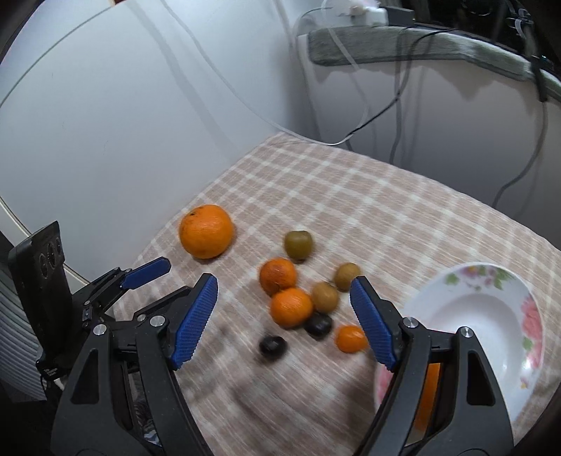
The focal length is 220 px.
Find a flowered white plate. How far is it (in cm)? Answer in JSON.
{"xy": [445, 307], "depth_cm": 13.4}
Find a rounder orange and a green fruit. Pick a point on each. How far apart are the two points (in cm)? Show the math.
Rounder orange: at (207, 228), depth ≈ 24.2 cm
Green fruit: at (298, 242), depth ≈ 22.1 cm
Gap across the image ≈ 10.5 cm
Depth gap = 24.2 - 22.1 = 2.1 cm
Distance = sqrt(gap across the image^2 + depth gap^2) = sqrt(10.5^2 + 2.1^2) = 10.7 cm
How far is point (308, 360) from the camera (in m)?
0.16
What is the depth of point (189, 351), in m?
0.07
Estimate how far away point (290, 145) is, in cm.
38.4
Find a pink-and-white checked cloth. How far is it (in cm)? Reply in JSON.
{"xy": [386, 219], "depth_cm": 23.0}
